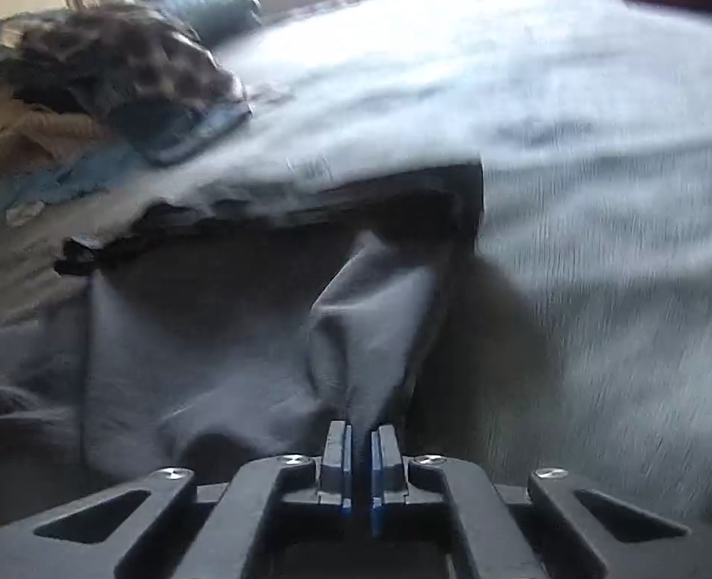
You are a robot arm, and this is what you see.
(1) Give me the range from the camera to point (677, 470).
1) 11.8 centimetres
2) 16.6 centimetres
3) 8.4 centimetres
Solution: 2) 16.6 centimetres
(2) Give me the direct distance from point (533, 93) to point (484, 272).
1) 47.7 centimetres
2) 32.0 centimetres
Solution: 2) 32.0 centimetres
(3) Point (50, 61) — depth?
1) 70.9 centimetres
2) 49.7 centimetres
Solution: 1) 70.9 centimetres
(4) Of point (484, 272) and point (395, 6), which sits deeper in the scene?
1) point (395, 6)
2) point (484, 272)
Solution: 1) point (395, 6)
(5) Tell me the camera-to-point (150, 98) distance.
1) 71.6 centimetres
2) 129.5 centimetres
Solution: 1) 71.6 centimetres
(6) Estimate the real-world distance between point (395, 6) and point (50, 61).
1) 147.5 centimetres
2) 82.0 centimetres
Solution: 2) 82.0 centimetres
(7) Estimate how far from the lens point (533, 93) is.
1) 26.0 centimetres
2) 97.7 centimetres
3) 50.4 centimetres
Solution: 3) 50.4 centimetres
